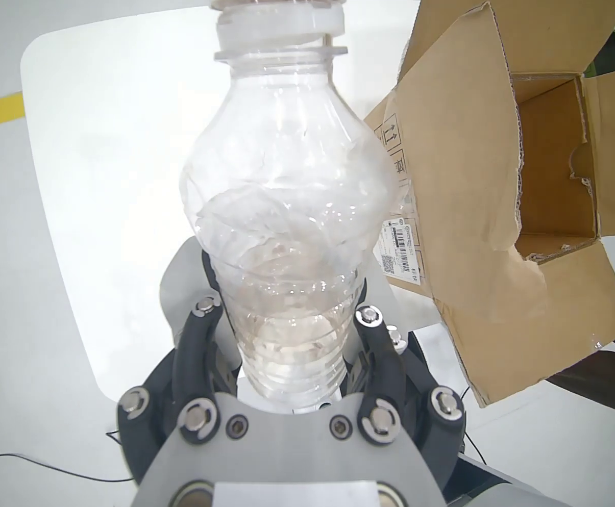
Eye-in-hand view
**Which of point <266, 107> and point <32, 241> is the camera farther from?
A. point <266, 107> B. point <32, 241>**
B

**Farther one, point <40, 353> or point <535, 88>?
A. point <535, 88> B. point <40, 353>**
B

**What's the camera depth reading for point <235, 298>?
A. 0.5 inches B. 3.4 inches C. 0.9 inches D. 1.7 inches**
B

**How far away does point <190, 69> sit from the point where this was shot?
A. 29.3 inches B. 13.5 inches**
B

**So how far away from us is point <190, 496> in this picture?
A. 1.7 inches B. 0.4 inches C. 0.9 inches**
A

